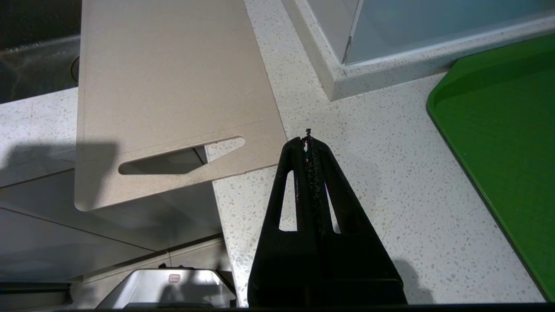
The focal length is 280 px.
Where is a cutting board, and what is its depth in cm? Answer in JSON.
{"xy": [176, 95], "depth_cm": 35.7}
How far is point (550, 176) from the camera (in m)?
0.309
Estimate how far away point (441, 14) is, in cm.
30.7
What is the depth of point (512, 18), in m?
0.350
